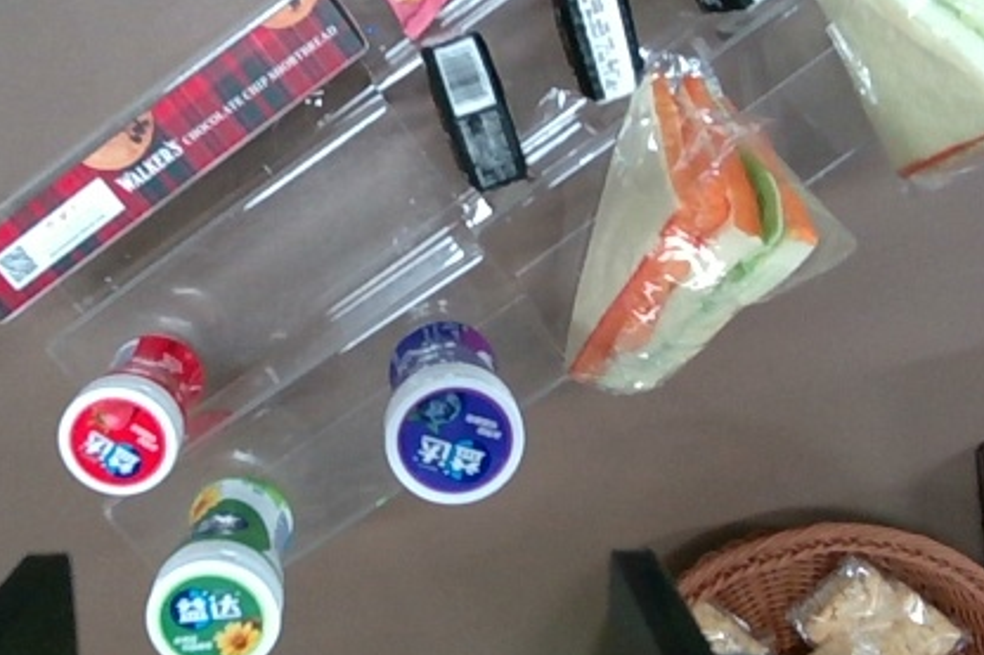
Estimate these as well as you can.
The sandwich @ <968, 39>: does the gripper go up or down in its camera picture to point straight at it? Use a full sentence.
In the wrist camera frame, the gripper points at the sandwich @ <968, 39> by going up.
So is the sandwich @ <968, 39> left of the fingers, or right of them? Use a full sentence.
For alignment with the sandwich @ <968, 39>, the direction of travel is right.
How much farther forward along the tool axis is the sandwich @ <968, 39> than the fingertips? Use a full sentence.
The sandwich @ <968, 39> lies ahead of the gripper tips, along the gripper axis, by 18.8 cm.
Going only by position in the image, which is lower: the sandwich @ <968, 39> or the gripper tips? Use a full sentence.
In the image, the gripper tips appear lower than the sandwich @ <968, 39>.
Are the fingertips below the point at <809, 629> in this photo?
No.
